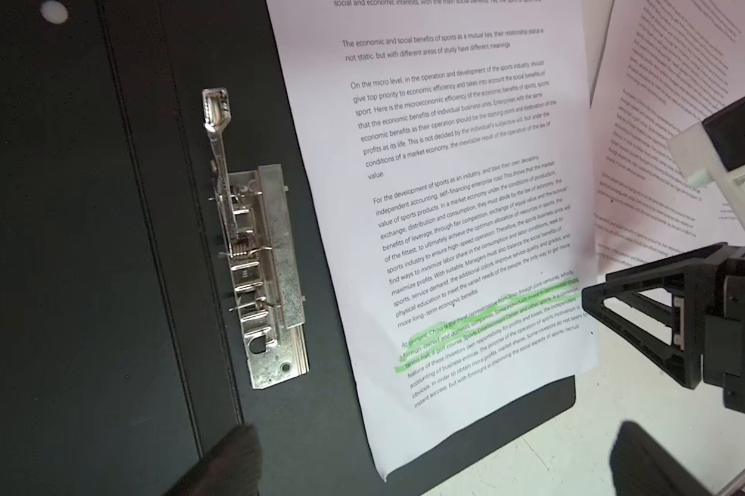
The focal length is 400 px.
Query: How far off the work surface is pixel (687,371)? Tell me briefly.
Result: It's 3.7 inches up.
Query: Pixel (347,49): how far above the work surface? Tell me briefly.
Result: It's 0.0 inches up.
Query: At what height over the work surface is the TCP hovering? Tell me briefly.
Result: The drop is 5.2 inches.
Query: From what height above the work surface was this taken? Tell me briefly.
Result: It's 8.3 inches up.
